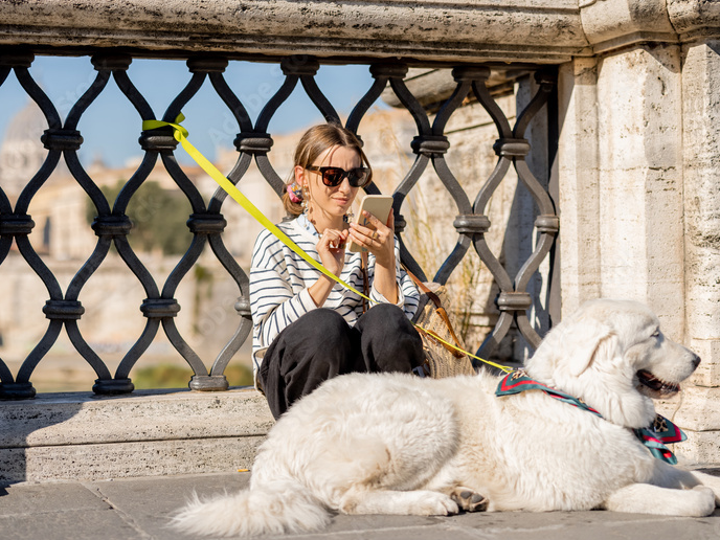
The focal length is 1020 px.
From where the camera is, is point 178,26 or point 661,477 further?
point 178,26

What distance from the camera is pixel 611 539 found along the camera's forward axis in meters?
2.90

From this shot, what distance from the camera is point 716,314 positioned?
13.7 ft

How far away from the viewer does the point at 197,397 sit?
13.5 feet

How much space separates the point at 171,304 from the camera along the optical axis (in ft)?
13.9

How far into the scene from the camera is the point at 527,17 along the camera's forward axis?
430cm

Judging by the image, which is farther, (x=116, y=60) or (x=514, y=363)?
(x=514, y=363)

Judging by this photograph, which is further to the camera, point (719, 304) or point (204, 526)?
point (719, 304)

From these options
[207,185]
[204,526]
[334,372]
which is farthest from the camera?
[207,185]

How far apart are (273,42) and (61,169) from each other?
54.5m

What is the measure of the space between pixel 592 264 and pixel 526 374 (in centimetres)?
131

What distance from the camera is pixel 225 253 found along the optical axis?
430 centimetres

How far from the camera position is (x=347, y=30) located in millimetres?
4146

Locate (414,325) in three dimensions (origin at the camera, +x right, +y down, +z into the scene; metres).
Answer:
(0.21, 0.21, 3.89)

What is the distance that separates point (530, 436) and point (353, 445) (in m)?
0.57

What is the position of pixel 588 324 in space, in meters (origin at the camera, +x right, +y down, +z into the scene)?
(0.73, 0.18, 3.27)

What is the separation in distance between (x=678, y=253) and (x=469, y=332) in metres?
1.44

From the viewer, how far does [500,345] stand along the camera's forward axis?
5163 millimetres

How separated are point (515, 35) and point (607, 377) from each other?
5.70ft

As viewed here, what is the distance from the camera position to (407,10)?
4147 millimetres

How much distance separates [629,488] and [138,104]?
8.09ft

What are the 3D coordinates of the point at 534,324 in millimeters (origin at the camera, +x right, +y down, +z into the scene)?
(835, 264, 4897)

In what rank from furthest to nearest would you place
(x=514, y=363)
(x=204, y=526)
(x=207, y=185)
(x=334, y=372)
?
(x=207, y=185) → (x=514, y=363) → (x=334, y=372) → (x=204, y=526)
